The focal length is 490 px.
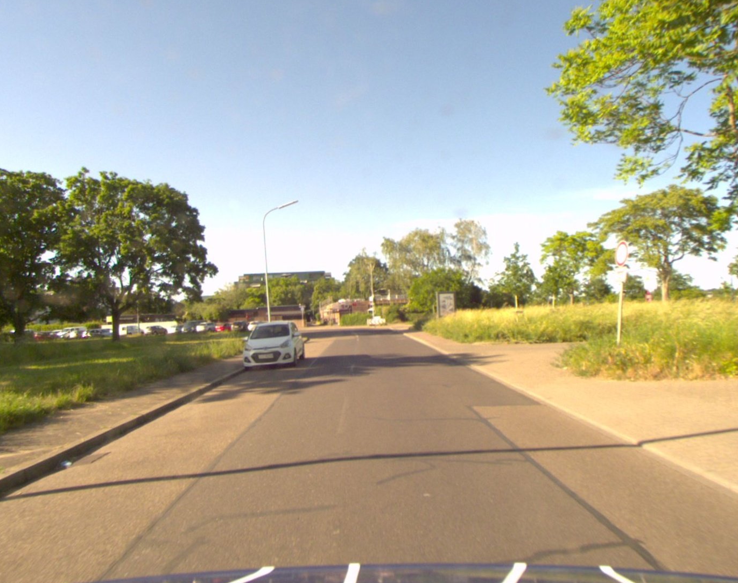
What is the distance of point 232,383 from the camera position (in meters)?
13.5

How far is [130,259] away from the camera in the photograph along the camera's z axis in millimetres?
37224

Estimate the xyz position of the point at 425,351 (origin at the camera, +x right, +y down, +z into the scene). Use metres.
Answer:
(2.28, 2.49, 19.92)

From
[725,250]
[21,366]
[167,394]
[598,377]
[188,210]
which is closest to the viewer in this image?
[598,377]

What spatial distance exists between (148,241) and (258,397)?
120 feet

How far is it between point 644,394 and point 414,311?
189ft

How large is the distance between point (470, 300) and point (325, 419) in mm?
61994

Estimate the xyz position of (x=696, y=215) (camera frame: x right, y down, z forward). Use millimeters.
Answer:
(32342, -7379, 49998)

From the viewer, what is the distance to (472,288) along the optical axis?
7017 cm

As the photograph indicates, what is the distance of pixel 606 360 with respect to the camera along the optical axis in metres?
10.0

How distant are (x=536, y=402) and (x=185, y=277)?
3513 cm

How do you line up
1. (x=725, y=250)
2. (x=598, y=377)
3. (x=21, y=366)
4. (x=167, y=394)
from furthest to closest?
1. (x=725, y=250)
2. (x=21, y=366)
3. (x=167, y=394)
4. (x=598, y=377)

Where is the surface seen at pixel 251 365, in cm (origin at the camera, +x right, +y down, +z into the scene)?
(-368, 231, 1505)

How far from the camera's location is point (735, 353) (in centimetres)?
934

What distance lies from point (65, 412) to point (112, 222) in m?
32.1

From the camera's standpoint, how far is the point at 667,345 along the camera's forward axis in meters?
10.5

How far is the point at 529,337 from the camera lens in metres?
21.2

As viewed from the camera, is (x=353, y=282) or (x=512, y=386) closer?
(x=512, y=386)

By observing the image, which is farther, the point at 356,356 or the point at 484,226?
the point at 484,226

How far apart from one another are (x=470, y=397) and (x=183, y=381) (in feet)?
26.6

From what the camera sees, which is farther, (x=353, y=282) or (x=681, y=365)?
(x=353, y=282)

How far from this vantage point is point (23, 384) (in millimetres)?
12399

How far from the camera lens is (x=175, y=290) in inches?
1494
